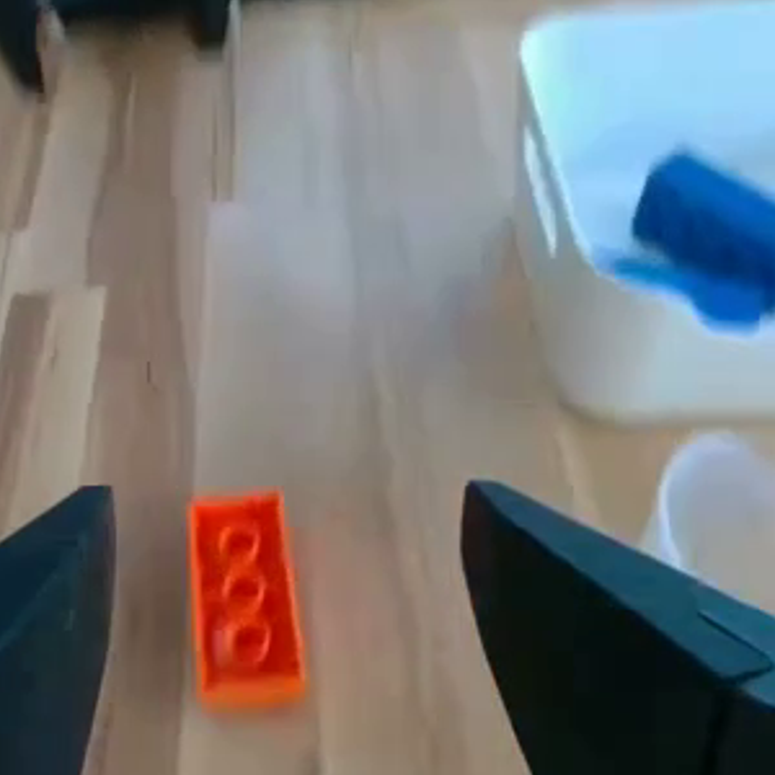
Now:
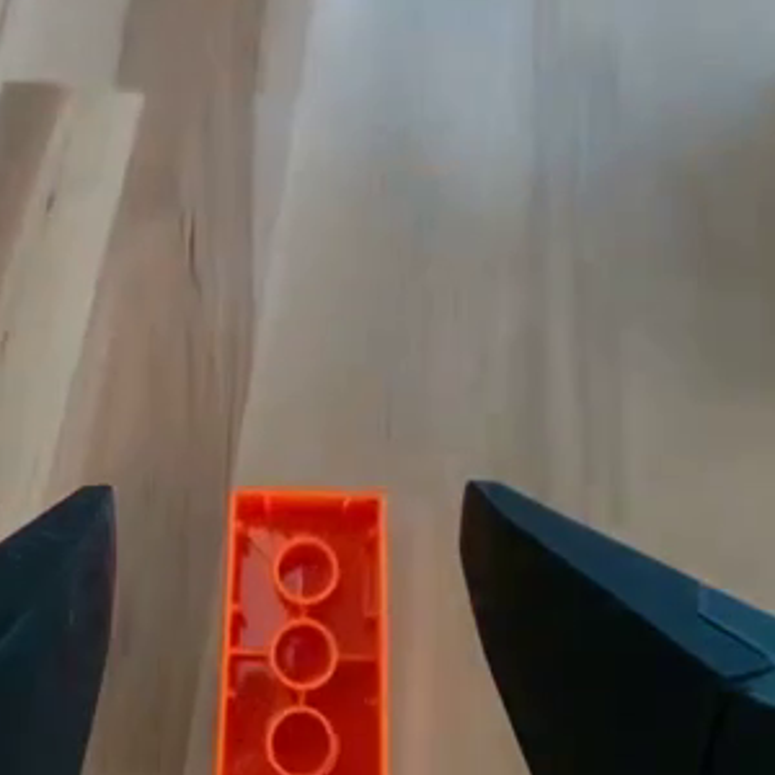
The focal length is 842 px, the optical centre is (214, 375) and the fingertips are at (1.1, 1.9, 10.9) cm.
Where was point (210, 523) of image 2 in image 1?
[181, 538]
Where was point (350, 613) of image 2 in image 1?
[268, 564]
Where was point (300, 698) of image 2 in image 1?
[246, 617]
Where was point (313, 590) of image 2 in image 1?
[245, 555]
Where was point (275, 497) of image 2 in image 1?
[215, 501]
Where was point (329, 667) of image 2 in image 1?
[259, 595]
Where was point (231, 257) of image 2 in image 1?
[175, 373]
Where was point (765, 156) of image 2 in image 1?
[497, 269]
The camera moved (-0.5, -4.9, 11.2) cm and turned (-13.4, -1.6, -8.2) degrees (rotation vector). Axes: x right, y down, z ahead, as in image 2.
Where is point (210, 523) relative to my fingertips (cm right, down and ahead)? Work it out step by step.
Same point in image 1: (181, 538)
Lens distortion: small
Without the rotation = (181, 538) rotated by (13.4, 1.6, 8.2) degrees = (196, 335)
Disparity in y = 335 − 523 = -188 px
Pixels from centre = 335 − 375 = -40 px
Depth = (focal length × move down − pixels from centre × move ahead) ÷ disparity = (842 × (-4.9) − (-40) × 11.2) ÷ (-188) = (-4125.8 − (-448)) ÷ (-188) = -3677.8 ÷ (-188) = 19.6 cm
Right of the camera = (x − centre x) × depth ÷ focal length = (210 − 214) × 19.6 ÷ 842 = -0.1 cm
Down from the camera = (y − centre y) × depth ÷ focal length = (523 − 375) × 19.6 ÷ 842 = 3.4 cm
From the fingertips = (right, down, depth) − fingertips = (-0.1, 3.4, 19.6) − (1.1, 1.9, 10.9) = (-1.2, 1.5, 8.7) cm
Is that point where the fingertips would close? no
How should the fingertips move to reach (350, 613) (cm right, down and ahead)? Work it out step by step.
Same point in image 1: (268, 564)
Lens distortion: small
Without the rotation = (268, 564) rotated by (13.4, 1.6, 8.2) degrees = (277, 372)
Disparity in y = 372 − 613 = -241 px
Pixels from centre = 372 − 375 = -3 px
Depth = (focal length × move down − pixels from centre × move ahead) ÷ disparity = (842 × (-4.9) − (-3) × 11.2) ÷ (-241) = (-4125.8 − (-33.6)) ÷ (-241) = -4092.2 ÷ (-241) = 17.0 cm
Right of the camera = (x − centre x) × depth ÷ focal length = (350 − 214) × 17.0 ÷ 842 = 2.7 cm
Down from the camera = (y − centre y) × depth ÷ focal length = (613 − 375) × 17.0 ÷ 842 = 4.8 cm
From the fingertips = (right, down, depth) − fingertips = (2.7, 4.8, 17.0) − (1.1, 1.9, 10.9) = (1.6, 2.9, 6.1) cm
Is that point where the fingertips would close? no
